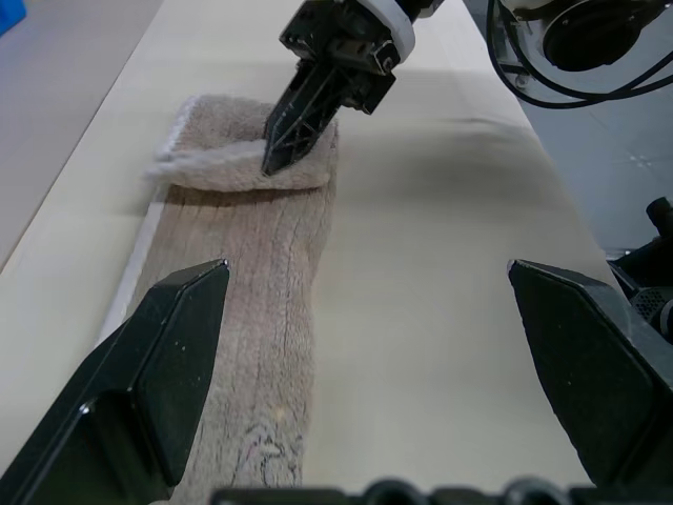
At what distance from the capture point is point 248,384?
0.199 metres

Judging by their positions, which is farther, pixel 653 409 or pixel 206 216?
pixel 206 216

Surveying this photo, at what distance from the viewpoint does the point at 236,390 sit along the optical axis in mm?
197

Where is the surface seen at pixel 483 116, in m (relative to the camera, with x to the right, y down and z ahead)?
(0.133, -0.123, 0.370)

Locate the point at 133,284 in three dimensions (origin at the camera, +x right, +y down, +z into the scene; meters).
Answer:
(-0.112, 0.017, 0.229)

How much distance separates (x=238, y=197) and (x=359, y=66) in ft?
0.360

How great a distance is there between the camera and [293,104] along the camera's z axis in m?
0.249

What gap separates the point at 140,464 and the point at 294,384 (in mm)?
141

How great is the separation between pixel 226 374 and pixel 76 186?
0.185 meters

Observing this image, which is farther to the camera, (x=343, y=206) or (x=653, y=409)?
(x=343, y=206)

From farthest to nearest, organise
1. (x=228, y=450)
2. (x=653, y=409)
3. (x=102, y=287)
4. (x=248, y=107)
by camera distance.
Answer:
(x=248, y=107) > (x=102, y=287) > (x=228, y=450) > (x=653, y=409)

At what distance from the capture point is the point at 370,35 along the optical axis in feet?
0.729

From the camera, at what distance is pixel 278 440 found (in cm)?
18.5

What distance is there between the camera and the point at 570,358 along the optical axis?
7.8 centimetres

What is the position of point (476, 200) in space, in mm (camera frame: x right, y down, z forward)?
(102, -39, 299)

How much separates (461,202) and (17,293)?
28.2 cm

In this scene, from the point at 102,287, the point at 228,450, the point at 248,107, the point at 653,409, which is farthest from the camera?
the point at 248,107

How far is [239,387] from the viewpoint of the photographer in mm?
198

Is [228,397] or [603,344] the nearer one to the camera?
[603,344]

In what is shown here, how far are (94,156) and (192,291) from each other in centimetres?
28.6

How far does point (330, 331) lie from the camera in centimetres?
22.3

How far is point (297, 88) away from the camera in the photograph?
252 millimetres

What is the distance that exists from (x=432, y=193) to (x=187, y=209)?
0.168 metres
